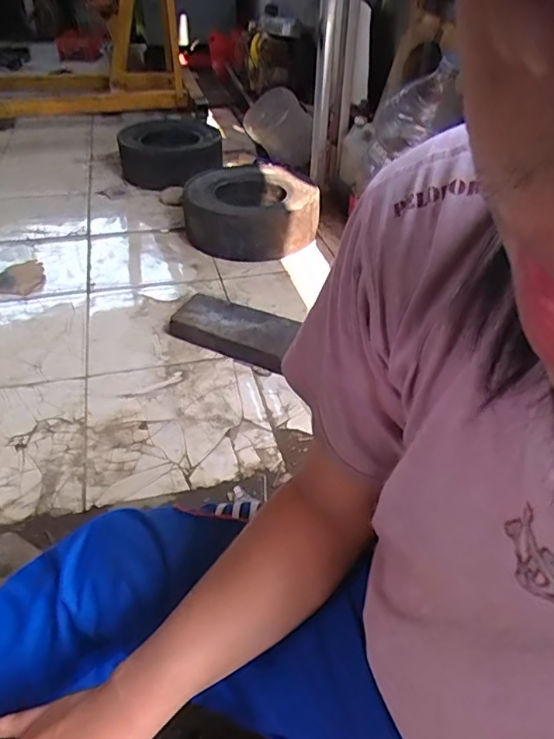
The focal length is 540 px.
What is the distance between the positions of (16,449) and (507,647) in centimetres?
108.4

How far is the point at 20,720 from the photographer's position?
0.478 meters

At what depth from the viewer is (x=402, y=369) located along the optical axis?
319 millimetres

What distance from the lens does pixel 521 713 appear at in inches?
11.18

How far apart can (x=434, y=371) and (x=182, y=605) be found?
0.333m

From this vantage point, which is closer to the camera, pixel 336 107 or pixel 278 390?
pixel 278 390

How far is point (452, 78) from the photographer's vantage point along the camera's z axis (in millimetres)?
1514

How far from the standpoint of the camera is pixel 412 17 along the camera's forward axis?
173.9cm

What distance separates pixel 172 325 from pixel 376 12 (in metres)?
1.499

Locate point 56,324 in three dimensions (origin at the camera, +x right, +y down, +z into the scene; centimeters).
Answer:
(-61.0, -12.3, 148.4)

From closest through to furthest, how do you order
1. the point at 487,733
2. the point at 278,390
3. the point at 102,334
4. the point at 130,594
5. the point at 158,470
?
the point at 487,733 → the point at 130,594 → the point at 158,470 → the point at 278,390 → the point at 102,334

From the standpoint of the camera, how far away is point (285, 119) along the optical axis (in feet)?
7.467

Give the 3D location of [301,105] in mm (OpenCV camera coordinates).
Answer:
(105, -1129, 2302)

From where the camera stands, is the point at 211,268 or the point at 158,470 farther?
the point at 211,268

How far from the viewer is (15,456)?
1119 millimetres

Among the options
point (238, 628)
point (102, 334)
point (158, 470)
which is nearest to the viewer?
point (238, 628)

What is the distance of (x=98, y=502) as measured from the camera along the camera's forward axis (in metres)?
1.041

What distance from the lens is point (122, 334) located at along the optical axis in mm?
1449

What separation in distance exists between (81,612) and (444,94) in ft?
5.141

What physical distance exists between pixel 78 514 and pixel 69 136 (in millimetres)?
2186

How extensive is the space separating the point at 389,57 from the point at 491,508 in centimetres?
227.0

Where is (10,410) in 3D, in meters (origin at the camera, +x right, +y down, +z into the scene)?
(-0.606, 0.093, 1.220)

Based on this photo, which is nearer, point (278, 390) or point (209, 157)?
point (278, 390)
